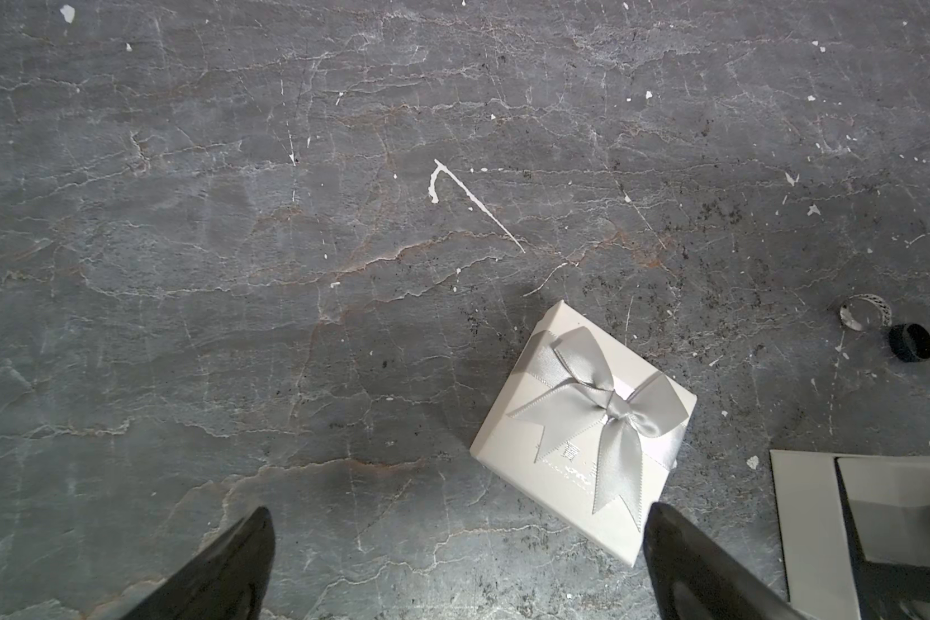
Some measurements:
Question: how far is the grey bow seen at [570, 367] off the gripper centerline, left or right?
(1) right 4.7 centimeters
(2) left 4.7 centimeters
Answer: 1

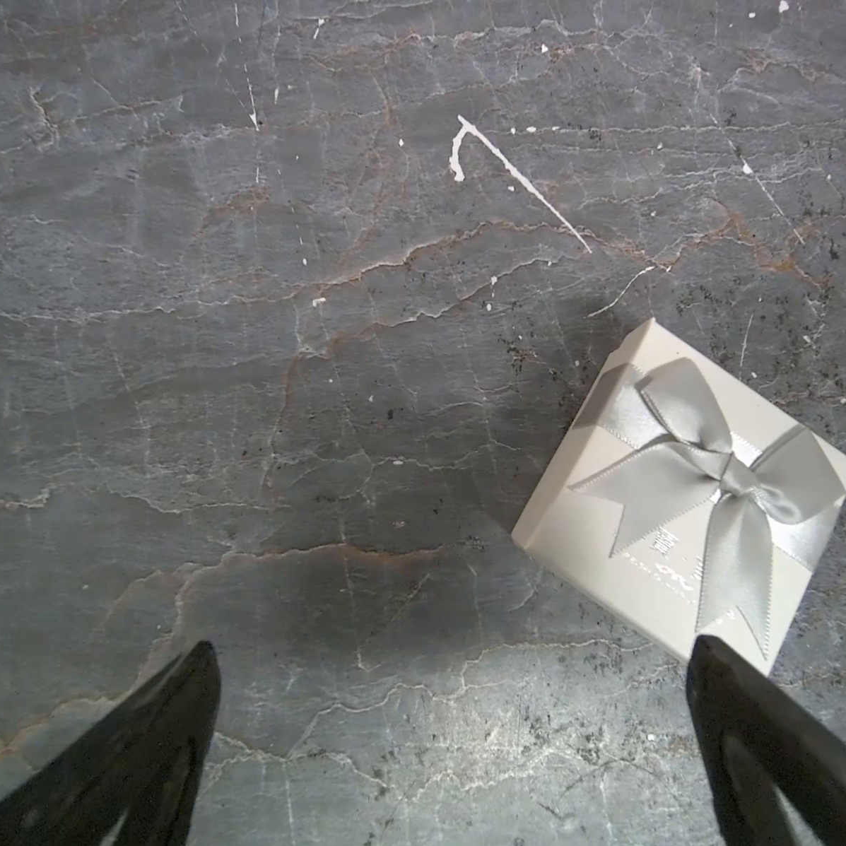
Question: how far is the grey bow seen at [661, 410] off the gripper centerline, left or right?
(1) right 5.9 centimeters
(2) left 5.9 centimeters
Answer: 1

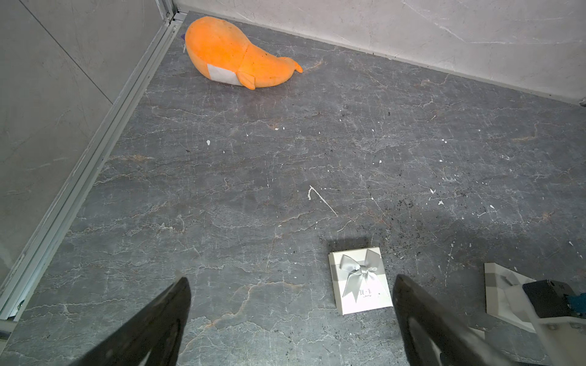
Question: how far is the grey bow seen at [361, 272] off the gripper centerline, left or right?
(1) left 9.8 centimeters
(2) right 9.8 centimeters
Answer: 2

